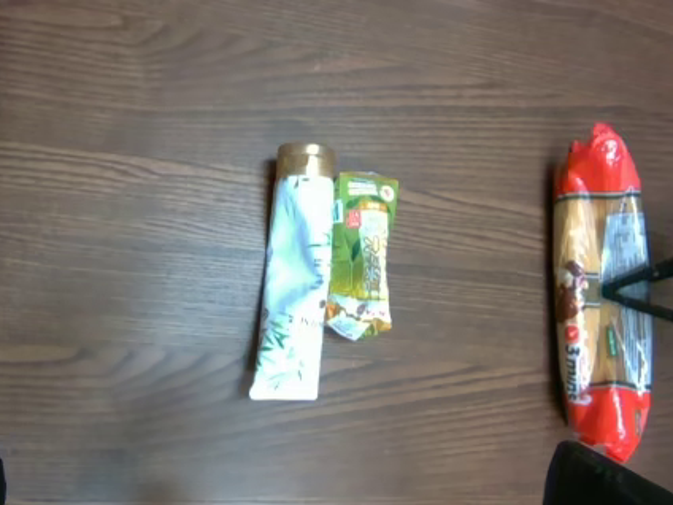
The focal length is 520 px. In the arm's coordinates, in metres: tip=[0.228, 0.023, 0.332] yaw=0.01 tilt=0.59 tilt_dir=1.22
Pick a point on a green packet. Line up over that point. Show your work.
Green packet: at (364, 191)
Going straight down, the gripper lands at: (170, 362)
Offset right in the image ≈ 0.154 m
Offset up in the image ≈ 0.144 m
Image right, in the arm's axes = (cos(yaw), sin(yaw)) = (cos(0.01), sin(0.01)) = (1.000, 0.010)
Image up, in the arm's axes = (-sin(yaw), cos(yaw)) = (-0.010, 1.000)
Move = offset right · image right + offset up · image up = 0.154 · (1.000, 0.010) + 0.144 · (-0.010, 1.000) = (0.153, 0.146) m
Target = tip + move = (0.228, 0.023) + (0.153, 0.146) = (0.381, 0.169) m
Length of the move = √(0.153² + 0.146²) = 0.211 m
Lined up to begin with (within 0.02 m)? 0.211 ≥ 0.02, so no
